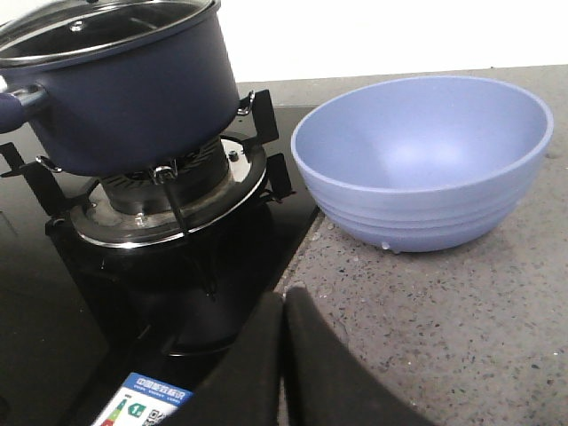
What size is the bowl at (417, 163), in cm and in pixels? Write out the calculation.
Real span ≈ 12.2 cm
Opposite edges: (299, 169), (541, 159)
Span in pixels = √((541 - 299)² + (169 - 159)²) = 242 px
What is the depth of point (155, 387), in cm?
22.6
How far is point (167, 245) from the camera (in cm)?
32.5
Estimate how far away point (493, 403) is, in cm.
19.1
